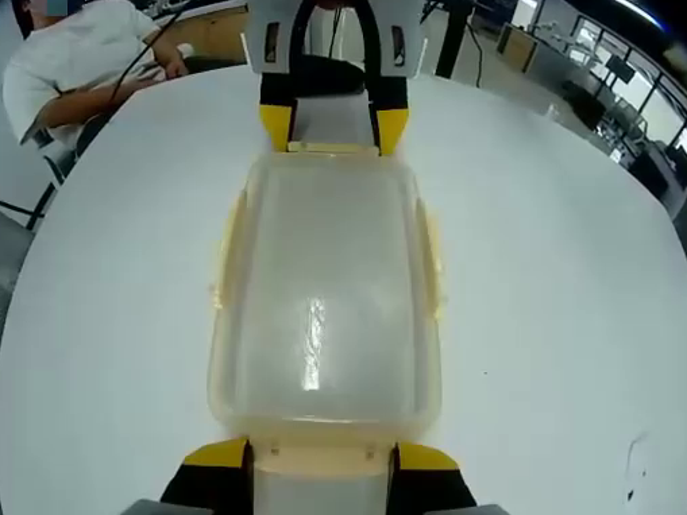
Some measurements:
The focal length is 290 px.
- What's the z-distance of the container at column 325, row 291 from the camera?
a. 39.1 cm b. 24.1 cm c. 14.8 cm
- c
- Camera-to-point at column 489, row 236 range?
a. 29.5 cm b. 18.2 cm c. 47.8 cm
- b
- Is it the point at column 213, row 309 or the point at column 182, row 210 that's farther from the camera?
a. the point at column 213, row 309 b. the point at column 182, row 210
- b
- What's the distance to the point at column 524, row 498 from the camera position?
a. 2.3 cm b. 4.7 cm c. 9.5 cm
- c
- Camera distance of the point at column 274, row 475?
a. 10.0 cm b. 5.4 cm
- a
- Give me the depth of the point at column 491, row 494.
a. 9.8 cm b. 5.5 cm
- a
- Tell me how far into the scene the point at column 320, row 328 sits, measured from the camera.
a. 13.8 cm b. 27.0 cm
- a
- How far apart, point to point, are the container at column 325, row 291 and the point at column 489, row 236?
a. 83.6 cm b. 44.0 cm c. 23.1 cm d. 12.2 cm
- d
